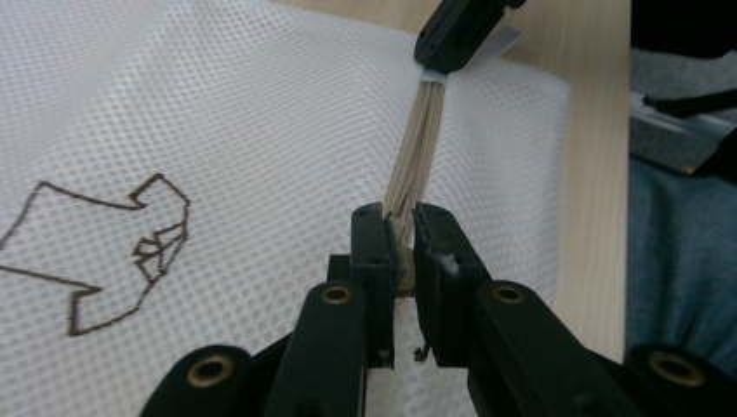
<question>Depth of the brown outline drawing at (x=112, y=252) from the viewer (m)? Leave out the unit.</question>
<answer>0.14</answer>
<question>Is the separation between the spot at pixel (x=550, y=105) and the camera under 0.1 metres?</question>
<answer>No.</answer>
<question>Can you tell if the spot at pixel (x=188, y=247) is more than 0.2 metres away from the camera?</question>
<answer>No.</answer>
